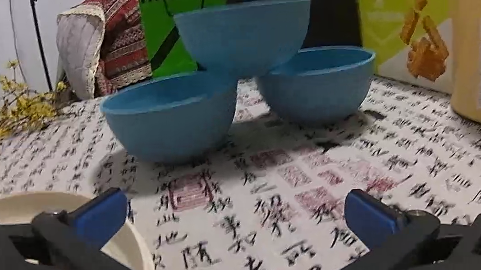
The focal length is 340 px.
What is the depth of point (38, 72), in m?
1.68
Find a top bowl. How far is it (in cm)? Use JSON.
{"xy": [239, 40], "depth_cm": 30.6}
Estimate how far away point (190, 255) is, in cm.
20.3
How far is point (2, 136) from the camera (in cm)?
56.4
